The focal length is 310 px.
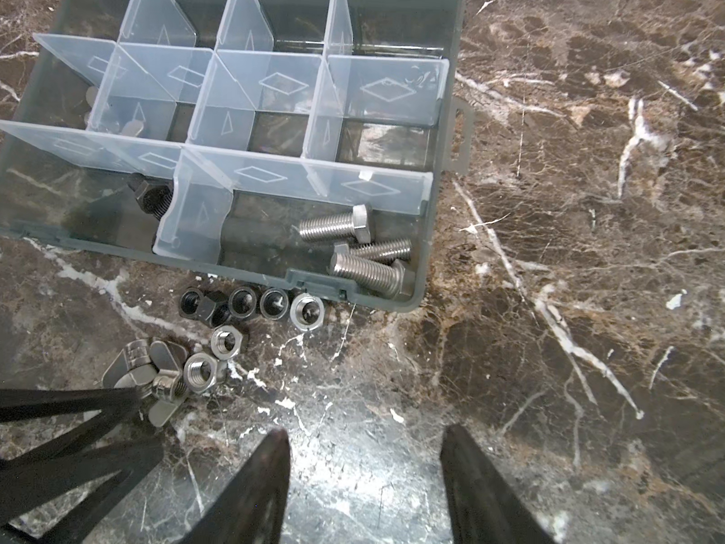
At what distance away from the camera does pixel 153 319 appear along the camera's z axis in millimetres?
228

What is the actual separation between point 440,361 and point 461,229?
83 mm

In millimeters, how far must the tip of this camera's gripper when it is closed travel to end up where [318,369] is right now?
114

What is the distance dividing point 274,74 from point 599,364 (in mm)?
265

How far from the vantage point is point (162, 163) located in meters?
0.211

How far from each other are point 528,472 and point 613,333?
9.3 cm

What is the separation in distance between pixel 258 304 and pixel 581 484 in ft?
0.715

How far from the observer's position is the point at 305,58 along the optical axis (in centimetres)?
18.2

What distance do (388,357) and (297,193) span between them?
12.2 cm

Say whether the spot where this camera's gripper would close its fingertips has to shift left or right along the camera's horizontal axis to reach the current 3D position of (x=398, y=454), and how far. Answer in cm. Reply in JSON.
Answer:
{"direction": "right", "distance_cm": 2.2}

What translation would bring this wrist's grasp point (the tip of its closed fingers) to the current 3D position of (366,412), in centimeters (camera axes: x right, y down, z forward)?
(0.2, 3.4, 10.1)

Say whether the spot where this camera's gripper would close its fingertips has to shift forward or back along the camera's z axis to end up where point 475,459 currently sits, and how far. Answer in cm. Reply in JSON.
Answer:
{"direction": "back", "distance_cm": 1.7}

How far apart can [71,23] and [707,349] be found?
19.00 inches

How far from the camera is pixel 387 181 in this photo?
171 millimetres

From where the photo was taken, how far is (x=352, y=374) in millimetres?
201

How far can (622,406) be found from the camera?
0.176m

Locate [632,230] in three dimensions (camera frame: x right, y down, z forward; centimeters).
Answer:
(17.2, -2.5, 19.2)

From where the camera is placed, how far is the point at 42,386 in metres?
0.231

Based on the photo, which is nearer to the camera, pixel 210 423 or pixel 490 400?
pixel 490 400

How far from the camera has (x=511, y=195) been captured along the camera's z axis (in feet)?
0.680

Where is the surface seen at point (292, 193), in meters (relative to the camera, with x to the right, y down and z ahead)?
(-0.050, -0.052, 0.218)

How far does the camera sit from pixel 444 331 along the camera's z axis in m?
0.198

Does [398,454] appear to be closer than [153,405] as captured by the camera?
Yes

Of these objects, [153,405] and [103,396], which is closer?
[103,396]

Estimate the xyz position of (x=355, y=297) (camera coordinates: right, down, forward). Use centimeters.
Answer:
(-0.4, 1.2, 16.2)
